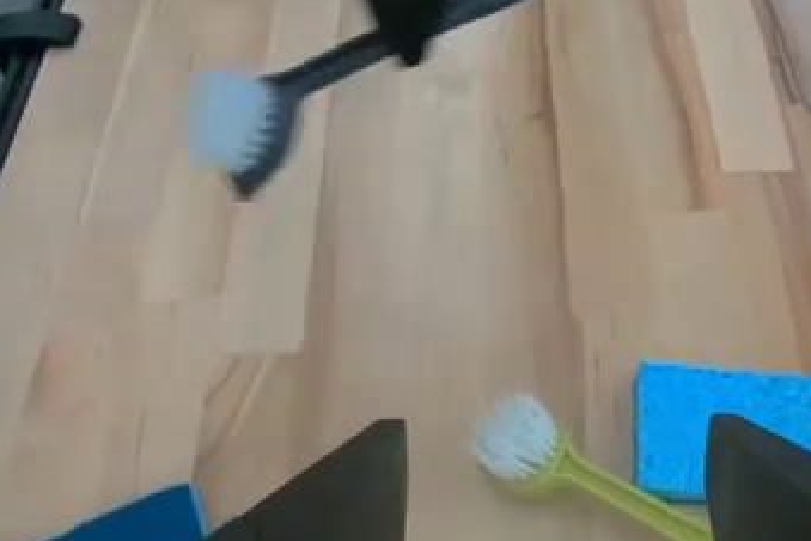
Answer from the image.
### Lateral shift needed to align the end effector with the blue sponge @ (807, 408)? Give it in cm.
right 13.6

### In gripper-forward terms, how far away is the blue sponge @ (807, 408) from the tips? Give it in cm. Just the number.
22.4

